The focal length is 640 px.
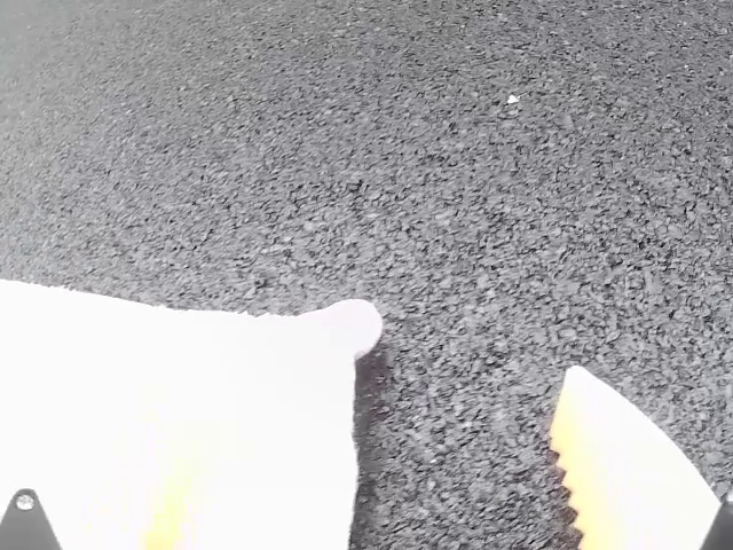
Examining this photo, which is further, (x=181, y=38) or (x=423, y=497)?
(x=181, y=38)

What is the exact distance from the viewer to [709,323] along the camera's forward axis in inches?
4.44

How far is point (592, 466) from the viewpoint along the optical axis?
98mm

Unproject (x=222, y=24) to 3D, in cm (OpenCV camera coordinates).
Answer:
(-5.6, -9.7, 20.9)

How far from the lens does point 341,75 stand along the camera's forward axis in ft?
0.576

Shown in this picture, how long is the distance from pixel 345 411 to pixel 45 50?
25.1cm

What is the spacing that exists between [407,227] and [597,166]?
0.048 metres

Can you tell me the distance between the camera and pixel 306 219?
0.151 meters

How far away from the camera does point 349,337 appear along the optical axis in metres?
0.122

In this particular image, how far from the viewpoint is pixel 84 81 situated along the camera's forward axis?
21.8 cm

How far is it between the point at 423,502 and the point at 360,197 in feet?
0.241

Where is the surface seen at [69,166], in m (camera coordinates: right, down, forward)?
(-0.105, -0.041, 0.190)

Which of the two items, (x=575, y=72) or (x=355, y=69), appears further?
(x=355, y=69)

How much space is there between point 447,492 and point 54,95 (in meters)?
0.219

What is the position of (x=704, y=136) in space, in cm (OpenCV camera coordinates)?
(8.3, -3.8, 13.5)

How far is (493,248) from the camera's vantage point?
13.4 centimetres

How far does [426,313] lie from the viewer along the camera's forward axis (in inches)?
5.14

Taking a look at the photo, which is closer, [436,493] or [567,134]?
[436,493]

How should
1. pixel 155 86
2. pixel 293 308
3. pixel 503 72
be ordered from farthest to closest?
pixel 155 86 → pixel 503 72 → pixel 293 308

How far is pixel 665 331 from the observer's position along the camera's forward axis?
0.377 feet

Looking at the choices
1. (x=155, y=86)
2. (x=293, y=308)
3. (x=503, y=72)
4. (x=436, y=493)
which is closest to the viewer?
(x=436, y=493)

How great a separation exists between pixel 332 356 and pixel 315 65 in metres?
0.100
